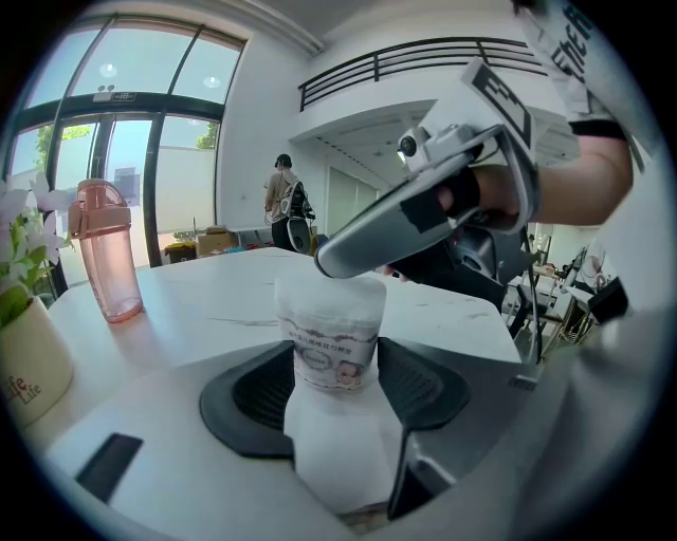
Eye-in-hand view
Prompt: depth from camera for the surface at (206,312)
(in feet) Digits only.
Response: 0.6

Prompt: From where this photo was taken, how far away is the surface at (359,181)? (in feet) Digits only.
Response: 13.8

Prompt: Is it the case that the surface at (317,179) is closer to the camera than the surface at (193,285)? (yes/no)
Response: no

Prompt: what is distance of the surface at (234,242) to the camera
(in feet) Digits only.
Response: 5.9

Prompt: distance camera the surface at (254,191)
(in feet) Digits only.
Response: 7.0

